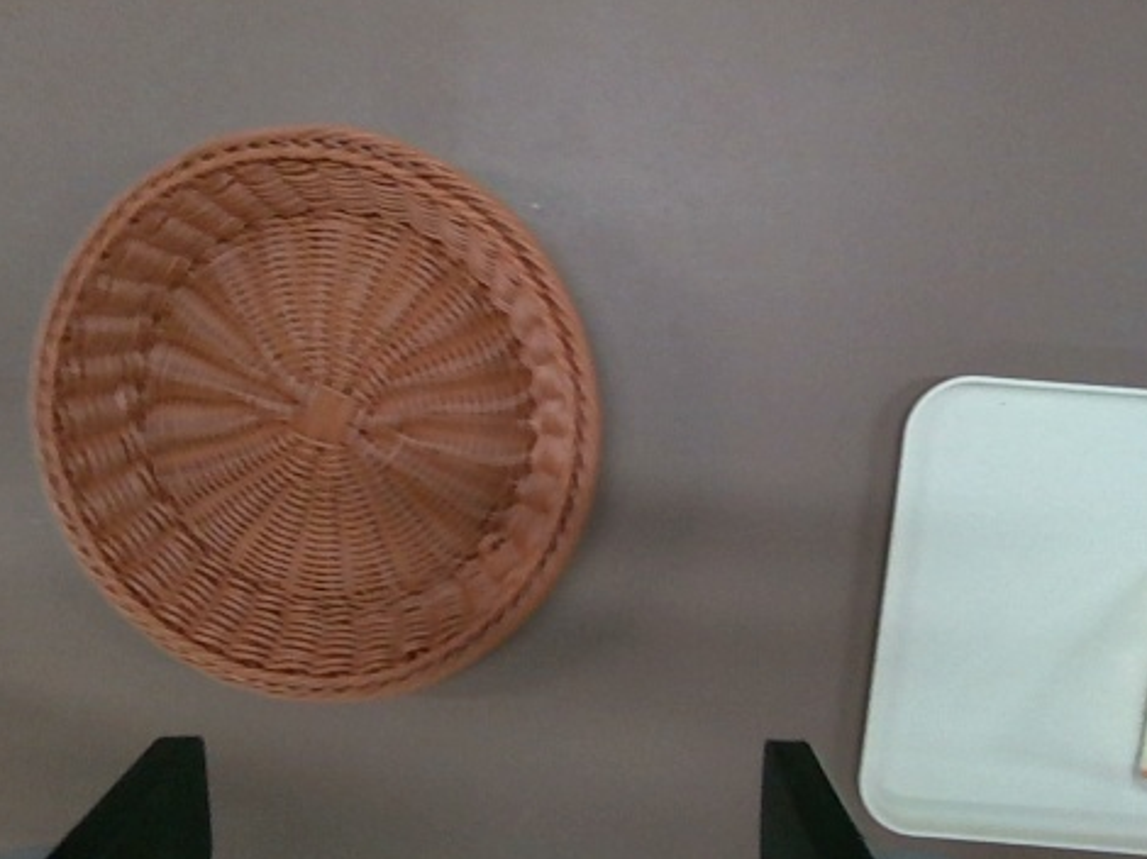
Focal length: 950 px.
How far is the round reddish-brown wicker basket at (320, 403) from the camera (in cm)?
48.3
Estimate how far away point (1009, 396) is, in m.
0.510
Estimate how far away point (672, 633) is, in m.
0.541
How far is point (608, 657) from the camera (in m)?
0.545
